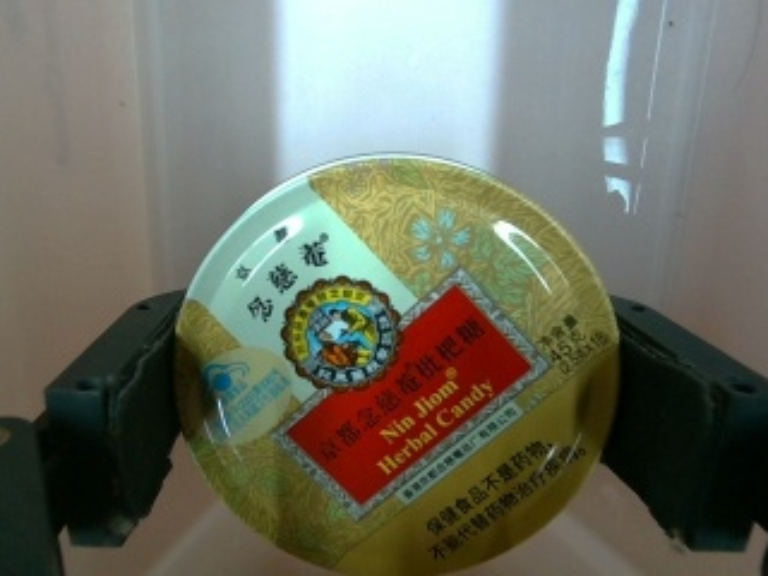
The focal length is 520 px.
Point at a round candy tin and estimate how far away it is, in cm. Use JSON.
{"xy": [397, 332], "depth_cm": 6.9}
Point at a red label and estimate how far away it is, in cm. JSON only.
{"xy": [373, 428], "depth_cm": 7.2}
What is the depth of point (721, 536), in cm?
6.4
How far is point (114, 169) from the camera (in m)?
0.141
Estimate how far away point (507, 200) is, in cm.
6.6
